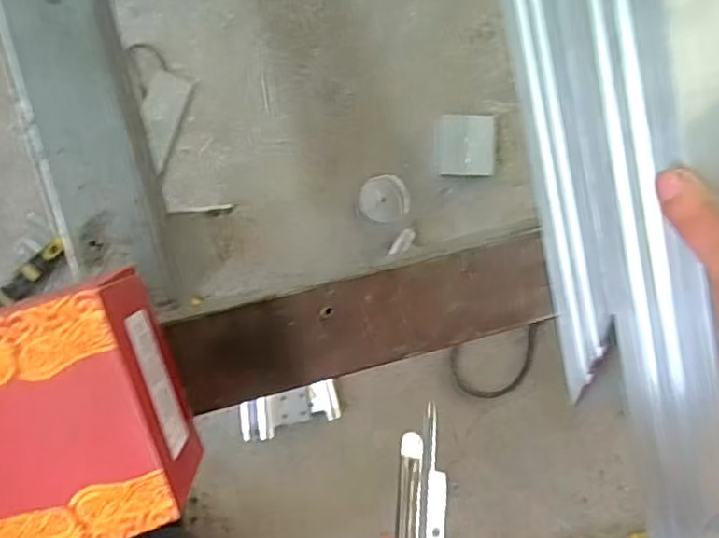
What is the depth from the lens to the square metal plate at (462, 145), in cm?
90.0
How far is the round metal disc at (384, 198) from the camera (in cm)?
90.8
